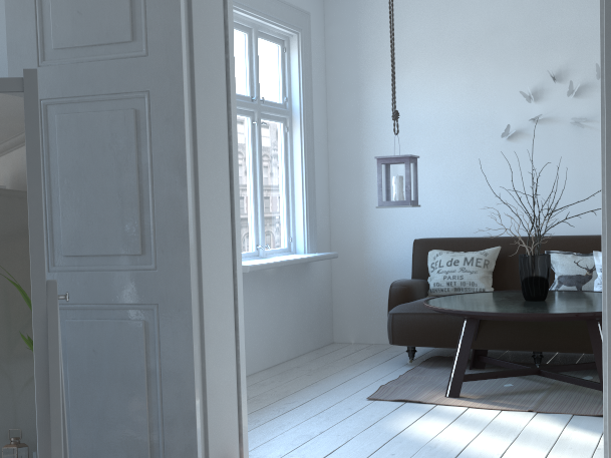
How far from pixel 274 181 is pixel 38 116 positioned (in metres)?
3.96

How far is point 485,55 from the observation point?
21.7 feet

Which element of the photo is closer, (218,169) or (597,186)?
(218,169)

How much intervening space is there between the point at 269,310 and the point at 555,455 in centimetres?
269

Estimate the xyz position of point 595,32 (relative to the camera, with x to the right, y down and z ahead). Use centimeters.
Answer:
(199, -135, 631)

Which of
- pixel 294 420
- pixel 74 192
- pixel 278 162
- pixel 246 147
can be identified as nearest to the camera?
pixel 74 192

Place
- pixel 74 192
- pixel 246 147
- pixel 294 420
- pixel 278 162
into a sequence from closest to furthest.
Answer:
pixel 74 192 → pixel 294 420 → pixel 246 147 → pixel 278 162

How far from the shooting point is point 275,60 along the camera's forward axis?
6458 millimetres

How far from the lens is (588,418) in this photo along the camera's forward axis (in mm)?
4431

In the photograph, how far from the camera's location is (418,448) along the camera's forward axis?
3.94 m

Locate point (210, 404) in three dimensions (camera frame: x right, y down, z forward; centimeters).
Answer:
(-33, 61, 306)

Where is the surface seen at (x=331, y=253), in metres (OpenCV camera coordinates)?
(0.19, 0.18, 6.56)

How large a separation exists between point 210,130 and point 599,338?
267 cm

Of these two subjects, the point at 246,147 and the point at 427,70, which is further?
the point at 427,70

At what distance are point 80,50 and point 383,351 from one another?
4150 millimetres

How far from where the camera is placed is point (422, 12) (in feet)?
22.3

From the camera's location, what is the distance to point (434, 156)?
679 cm

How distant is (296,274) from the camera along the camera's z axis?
653 cm

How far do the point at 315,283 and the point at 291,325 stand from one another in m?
0.54

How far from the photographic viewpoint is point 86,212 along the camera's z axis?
10.0 ft

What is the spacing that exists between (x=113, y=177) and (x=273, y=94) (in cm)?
351

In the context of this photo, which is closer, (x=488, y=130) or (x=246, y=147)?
(x=246, y=147)

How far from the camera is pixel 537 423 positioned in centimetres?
434
